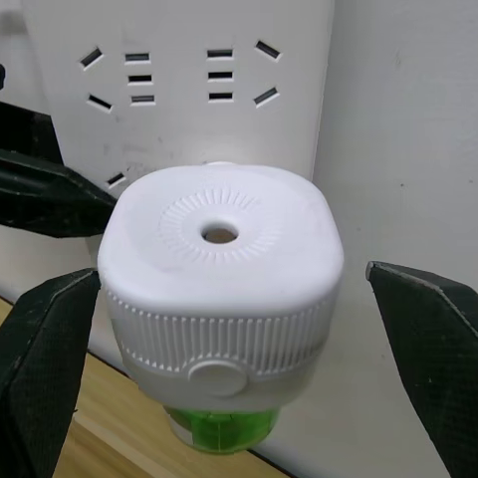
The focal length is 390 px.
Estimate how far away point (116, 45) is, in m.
0.12
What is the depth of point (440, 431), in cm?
7.3
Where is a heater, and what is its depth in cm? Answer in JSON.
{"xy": [221, 280], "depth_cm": 8.4}
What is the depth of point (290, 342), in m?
0.09
